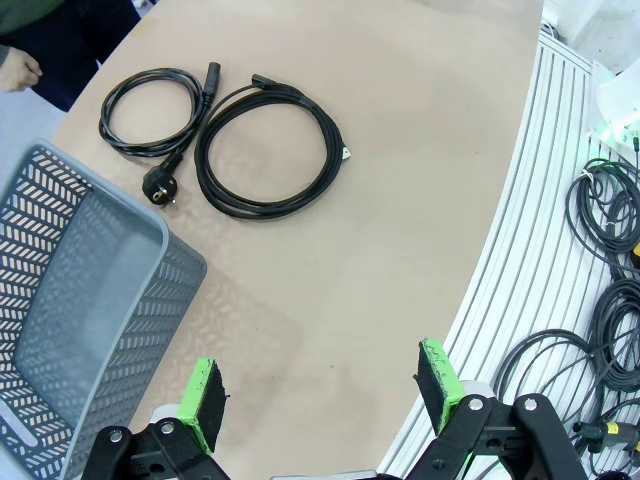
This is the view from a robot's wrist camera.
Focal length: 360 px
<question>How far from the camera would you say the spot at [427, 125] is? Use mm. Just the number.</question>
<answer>408</answer>
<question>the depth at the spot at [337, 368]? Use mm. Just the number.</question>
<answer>361</answer>
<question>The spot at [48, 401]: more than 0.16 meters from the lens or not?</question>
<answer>yes</answer>
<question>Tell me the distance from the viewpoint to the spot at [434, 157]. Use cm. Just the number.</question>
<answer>40.1</answer>
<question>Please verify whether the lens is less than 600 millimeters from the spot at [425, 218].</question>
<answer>yes</answer>
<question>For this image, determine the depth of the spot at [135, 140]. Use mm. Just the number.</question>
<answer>403</answer>
